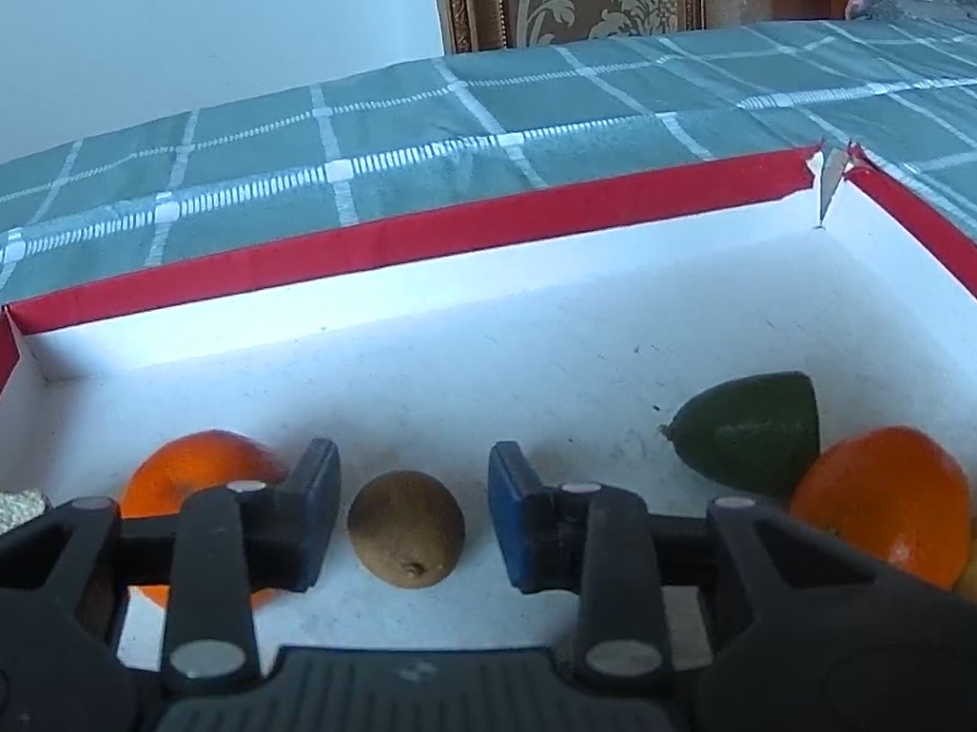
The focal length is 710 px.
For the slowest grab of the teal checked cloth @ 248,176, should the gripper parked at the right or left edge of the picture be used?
Right
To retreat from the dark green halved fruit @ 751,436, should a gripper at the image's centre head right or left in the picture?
Left
